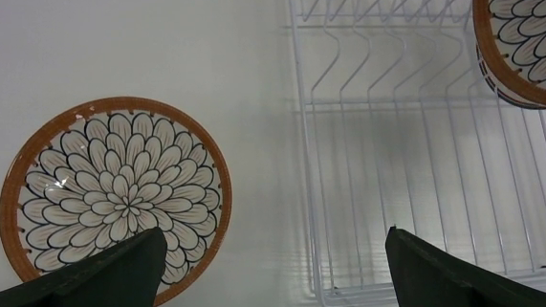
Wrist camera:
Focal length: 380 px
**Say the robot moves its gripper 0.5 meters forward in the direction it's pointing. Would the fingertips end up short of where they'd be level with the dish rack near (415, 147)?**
No

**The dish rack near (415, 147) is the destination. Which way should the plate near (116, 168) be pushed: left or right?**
Right

